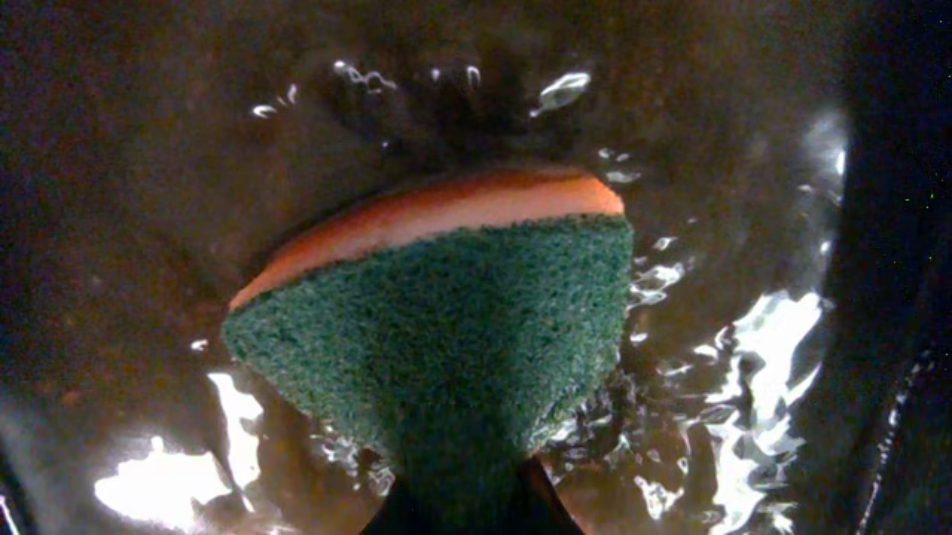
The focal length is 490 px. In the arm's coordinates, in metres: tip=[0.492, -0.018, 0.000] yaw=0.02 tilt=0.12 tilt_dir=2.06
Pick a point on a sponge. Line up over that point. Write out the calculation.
Sponge: at (448, 342)
Going straight down, the gripper lands at: (474, 417)
Error right in the image: about -0.003 m
Error up in the image: about 0.028 m
Image right, in the arm's axes = (cos(yaw), sin(yaw)) = (cos(0.02), sin(0.02)) = (1.000, 0.020)
Image up, in the arm's axes = (-sin(yaw), cos(yaw)) = (-0.020, 1.000)
Move = error right * image right + error up * image up = -0.003 * (1.000, 0.020) + 0.028 * (-0.020, 1.000) = (-0.004, 0.028) m
New position = tip + move = (0.492, -0.018) + (-0.004, 0.028) = (0.488, 0.010) m
Length of the move = sqrt((-0.004)^2 + 0.028^2) = 0.028 m
Lined up to begin with (within 0.02 m)? 0.028 >= 0.02, so no
